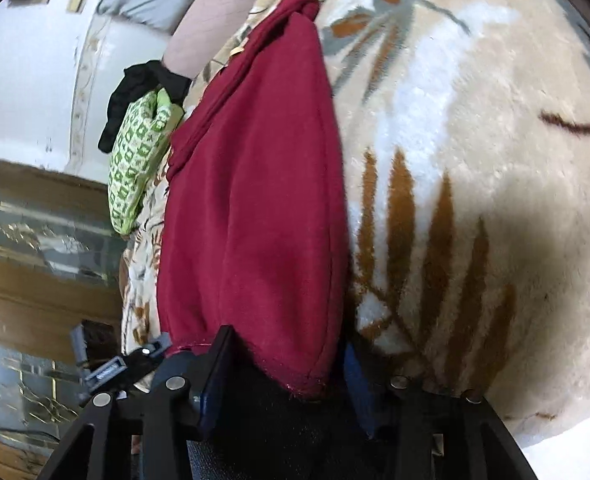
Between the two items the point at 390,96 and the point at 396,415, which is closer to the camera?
the point at 396,415

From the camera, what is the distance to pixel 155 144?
0.607m

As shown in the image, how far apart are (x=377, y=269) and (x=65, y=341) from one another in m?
1.361

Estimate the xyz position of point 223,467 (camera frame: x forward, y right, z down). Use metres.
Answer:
(0.060, -0.024, 0.076)

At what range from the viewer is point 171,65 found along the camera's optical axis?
551mm

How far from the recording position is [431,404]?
0.199 ft

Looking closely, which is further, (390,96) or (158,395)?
(390,96)

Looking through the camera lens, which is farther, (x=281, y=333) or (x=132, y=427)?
(x=281, y=333)

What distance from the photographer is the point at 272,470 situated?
0.061 m

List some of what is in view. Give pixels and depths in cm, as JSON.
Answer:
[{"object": "green patterned pillow", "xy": [133, 166], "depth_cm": 63.8}, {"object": "black cloth", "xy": [137, 90], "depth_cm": 61.1}]

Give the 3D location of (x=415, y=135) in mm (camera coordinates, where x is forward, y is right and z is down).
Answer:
(84, 45, -40)

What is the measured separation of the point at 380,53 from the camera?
4.17 inches

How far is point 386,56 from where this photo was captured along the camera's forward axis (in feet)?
0.335

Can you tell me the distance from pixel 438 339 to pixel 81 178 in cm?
163.3

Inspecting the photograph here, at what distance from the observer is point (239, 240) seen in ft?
0.439

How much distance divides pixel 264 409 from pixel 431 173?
0.105m

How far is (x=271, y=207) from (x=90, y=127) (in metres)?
1.358

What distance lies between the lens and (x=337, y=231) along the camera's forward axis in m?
0.104
